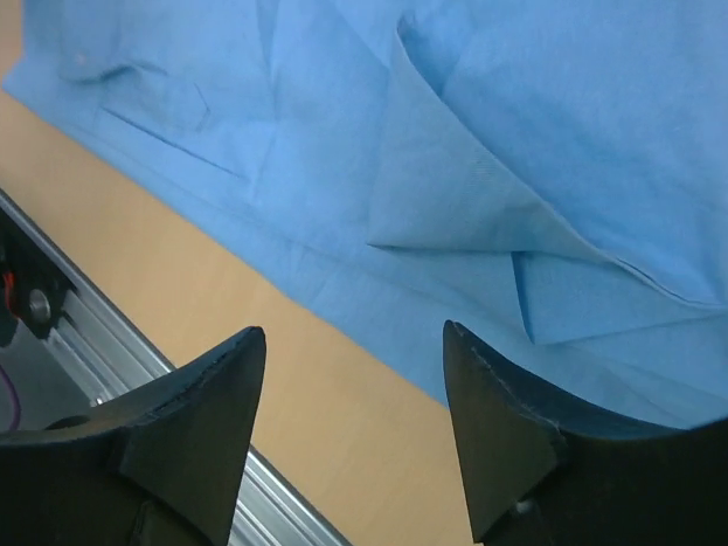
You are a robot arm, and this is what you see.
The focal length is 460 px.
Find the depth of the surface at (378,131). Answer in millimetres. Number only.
233

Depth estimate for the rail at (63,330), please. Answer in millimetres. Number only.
412

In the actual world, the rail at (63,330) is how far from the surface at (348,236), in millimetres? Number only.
316

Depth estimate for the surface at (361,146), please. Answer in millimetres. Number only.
239

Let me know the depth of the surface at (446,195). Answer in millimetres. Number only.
210

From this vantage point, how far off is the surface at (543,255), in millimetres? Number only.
200

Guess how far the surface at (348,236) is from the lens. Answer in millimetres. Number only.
249

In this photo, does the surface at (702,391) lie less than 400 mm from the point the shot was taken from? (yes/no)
Yes

